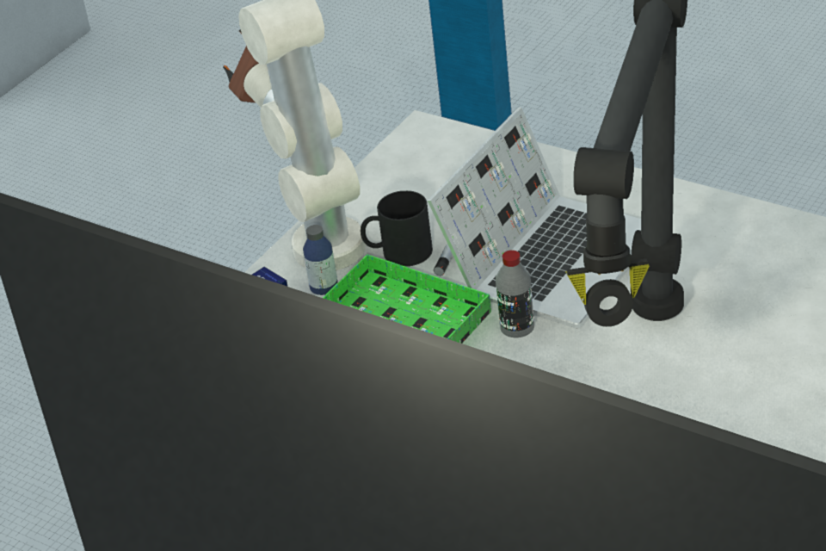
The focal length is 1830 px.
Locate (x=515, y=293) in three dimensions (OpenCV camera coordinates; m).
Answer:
(0.175, 0.030, 3.107)

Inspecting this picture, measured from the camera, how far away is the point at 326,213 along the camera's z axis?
332.2 centimetres

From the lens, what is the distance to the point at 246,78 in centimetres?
335.1

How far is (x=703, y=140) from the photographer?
4894mm

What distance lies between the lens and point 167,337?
2686 mm

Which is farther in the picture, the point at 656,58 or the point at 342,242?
the point at 342,242

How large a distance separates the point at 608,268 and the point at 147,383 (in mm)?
721

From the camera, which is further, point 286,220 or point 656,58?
point 286,220

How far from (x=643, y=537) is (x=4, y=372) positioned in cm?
244.4

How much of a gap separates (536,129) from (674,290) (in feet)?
6.236

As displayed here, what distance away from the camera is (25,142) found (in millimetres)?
5235

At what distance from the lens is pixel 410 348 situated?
2389mm

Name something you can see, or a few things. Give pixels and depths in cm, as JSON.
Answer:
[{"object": "laptop", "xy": [519, 219], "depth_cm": 336.4}, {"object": "bottle", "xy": [319, 261], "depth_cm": 327.0}]

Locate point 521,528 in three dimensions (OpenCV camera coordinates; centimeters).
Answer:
(14.8, 34.3, 248.3)

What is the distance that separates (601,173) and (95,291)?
0.769 metres

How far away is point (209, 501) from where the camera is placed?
9.486 feet

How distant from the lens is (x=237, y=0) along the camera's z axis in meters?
5.762

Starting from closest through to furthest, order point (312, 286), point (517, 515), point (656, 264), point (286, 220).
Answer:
point (517, 515), point (656, 264), point (312, 286), point (286, 220)
